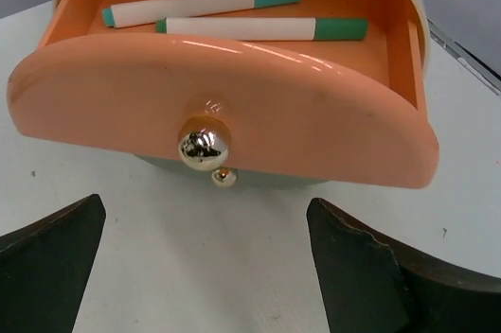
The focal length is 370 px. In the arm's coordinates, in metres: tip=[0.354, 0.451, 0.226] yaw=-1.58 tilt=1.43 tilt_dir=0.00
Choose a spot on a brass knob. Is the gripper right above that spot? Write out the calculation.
Brass knob: at (204, 146)
Going straight down, the gripper lands at: (215, 302)
Offset right in the image: about 0.000 m
Offset up in the image: about 0.022 m
Image right, in the arm's axes = (cos(yaw), sin(yaw)) = (cos(-1.58), sin(-1.58)) = (-0.009, -1.000)
Image up, in the arm's axes = (-sin(yaw), cos(yaw)) = (1.000, -0.009)
Move = offset right * image right + offset up * image up = 0.000 * (-0.009, -1.000) + 0.022 * (1.000, -0.009) = (0.022, 0.000) m
New position = tip + move = (0.354, 0.451) + (0.022, 0.000) = (0.376, 0.451) m
Distance to move = sqrt(0.022^2 + 0.000^2) = 0.022 m
Lined up (within 0.02 m)? 0.022 >= 0.02, so no
